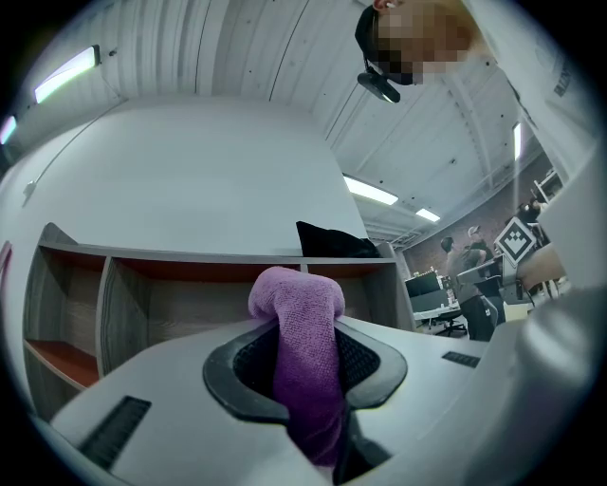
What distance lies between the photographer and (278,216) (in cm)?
41.9

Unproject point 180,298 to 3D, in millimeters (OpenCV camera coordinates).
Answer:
(-253, 116, 231)

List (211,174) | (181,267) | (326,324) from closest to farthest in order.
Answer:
1. (326,324)
2. (181,267)
3. (211,174)

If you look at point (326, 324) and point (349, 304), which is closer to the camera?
point (326, 324)

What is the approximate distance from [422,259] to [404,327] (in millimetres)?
5292

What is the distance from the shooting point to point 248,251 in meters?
0.337

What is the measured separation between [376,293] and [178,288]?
0.489 m

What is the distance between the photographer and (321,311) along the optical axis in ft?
0.291

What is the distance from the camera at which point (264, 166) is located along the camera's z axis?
1.656 feet

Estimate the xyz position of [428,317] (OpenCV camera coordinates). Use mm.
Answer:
(1836, 1103, 1555)

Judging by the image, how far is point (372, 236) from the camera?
12.618ft

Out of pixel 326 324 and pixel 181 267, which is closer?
pixel 326 324

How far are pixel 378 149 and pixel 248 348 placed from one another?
7.724 feet

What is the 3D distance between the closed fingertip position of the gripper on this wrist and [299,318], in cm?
2.8

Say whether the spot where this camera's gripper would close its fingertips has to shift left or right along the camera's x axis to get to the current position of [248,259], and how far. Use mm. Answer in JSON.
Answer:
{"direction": "left", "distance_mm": 85}

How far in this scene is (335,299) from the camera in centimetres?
10.0

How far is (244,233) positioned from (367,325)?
1.128 feet

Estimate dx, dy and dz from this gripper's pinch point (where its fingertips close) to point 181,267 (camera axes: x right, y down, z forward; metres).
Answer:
(-0.191, -0.016, 0.066)

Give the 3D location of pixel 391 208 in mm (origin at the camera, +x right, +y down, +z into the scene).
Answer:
(1951, -758, 2831)

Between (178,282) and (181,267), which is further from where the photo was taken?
(178,282)

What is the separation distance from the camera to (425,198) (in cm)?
267.3

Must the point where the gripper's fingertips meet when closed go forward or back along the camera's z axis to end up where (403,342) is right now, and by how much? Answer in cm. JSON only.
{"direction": "back", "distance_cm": 5.5}

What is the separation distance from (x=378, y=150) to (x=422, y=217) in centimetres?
286.8

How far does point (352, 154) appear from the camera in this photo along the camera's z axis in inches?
67.53

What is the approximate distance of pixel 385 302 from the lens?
33.4 cm

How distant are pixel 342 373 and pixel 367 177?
2.560 m

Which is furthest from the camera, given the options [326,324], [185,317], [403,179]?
[403,179]
